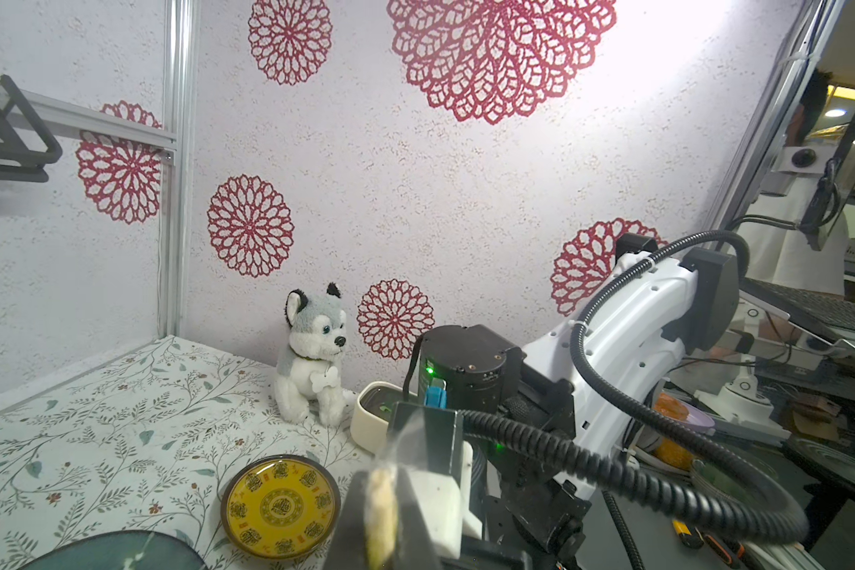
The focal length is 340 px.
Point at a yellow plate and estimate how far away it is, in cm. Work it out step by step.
Location: (282, 498)
Edges: (262, 557), (298, 456)
Span in the image = √((298 - 262)² + (557 - 456)²) = 107 px
Physical span ≈ 13.7 cm
Distance = focal length · physical span / span in the image = 340 · 13.7 / 107 = 43.5 cm
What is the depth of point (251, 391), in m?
0.674
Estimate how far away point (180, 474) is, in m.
0.465
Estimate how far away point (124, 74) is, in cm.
60.3
